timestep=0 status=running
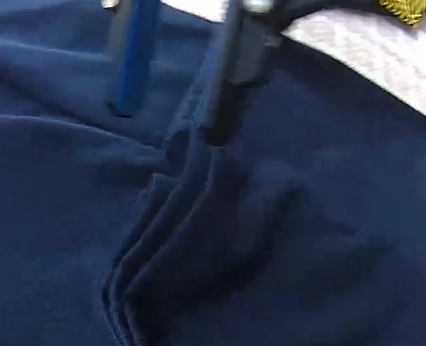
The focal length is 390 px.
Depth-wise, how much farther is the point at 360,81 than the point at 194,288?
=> Approx. 12.1cm.
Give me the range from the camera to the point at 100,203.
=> Approx. 16.5cm.
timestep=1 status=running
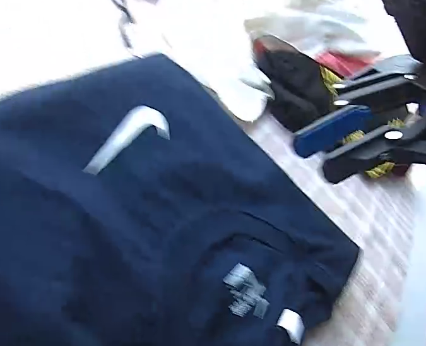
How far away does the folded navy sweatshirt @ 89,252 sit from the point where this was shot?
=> Approx. 19.4cm.
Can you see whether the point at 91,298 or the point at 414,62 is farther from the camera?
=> The point at 414,62.
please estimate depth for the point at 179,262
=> Approx. 23.6cm.
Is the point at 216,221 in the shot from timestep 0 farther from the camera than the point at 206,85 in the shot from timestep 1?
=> No.
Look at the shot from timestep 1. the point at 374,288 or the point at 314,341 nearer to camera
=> The point at 314,341.
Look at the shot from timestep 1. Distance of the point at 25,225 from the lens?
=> Approx. 18.0cm.
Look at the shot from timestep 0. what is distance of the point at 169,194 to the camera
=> Approx. 17.4cm.
